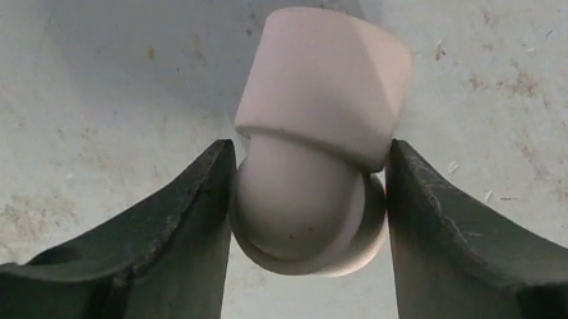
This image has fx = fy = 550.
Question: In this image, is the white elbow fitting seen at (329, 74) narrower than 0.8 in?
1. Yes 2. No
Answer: 2

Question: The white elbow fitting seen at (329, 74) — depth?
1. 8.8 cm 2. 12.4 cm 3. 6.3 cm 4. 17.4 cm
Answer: 2

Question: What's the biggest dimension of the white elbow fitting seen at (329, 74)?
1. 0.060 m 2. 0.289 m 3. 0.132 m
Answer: 1

